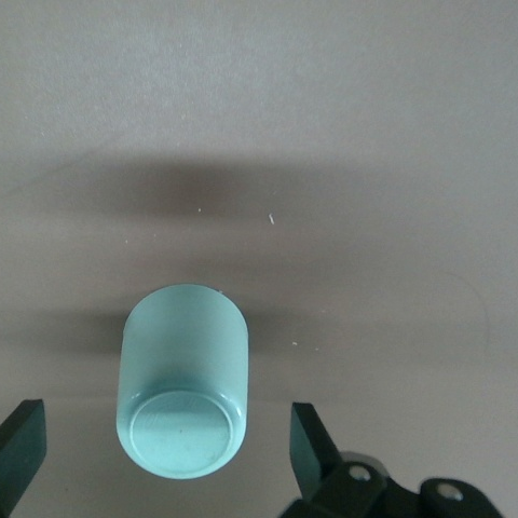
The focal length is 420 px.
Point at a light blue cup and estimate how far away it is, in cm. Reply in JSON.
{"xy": [183, 355], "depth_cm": 18.0}
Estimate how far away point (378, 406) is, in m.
0.269
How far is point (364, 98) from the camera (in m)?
0.214
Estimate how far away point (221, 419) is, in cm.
16.7
